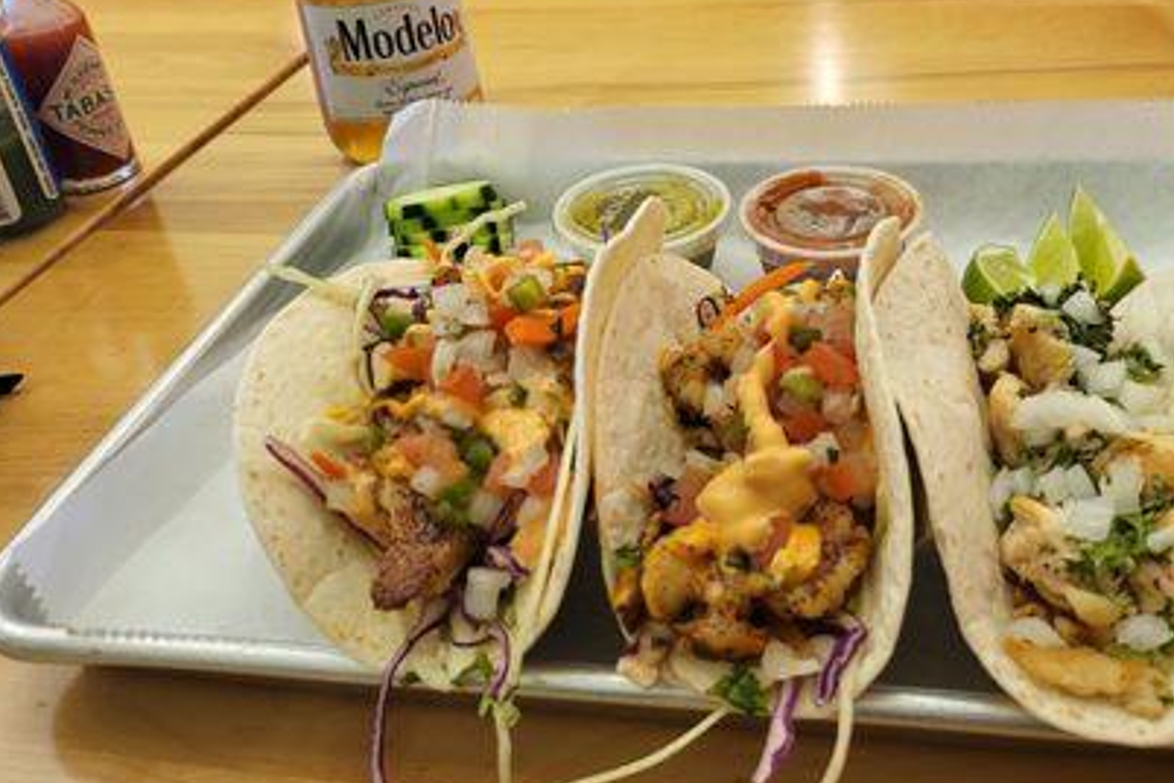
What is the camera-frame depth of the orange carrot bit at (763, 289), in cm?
33.0
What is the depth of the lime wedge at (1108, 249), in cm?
34.3
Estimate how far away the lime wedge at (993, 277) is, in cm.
34.8
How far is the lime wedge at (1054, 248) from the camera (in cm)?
34.9
